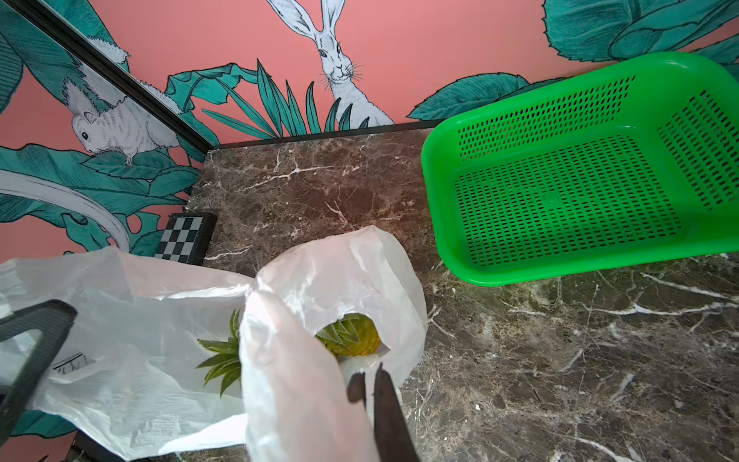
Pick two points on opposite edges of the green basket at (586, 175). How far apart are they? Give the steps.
Physical size: about 27.0 cm
Opposite edges: (573, 77), (601, 269)
Size in the image = sqrt((601 - 573)^2 + (269 - 77)^2) = 194 px
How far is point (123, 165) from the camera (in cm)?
64.5
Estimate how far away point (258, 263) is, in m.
0.589
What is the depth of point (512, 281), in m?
0.324
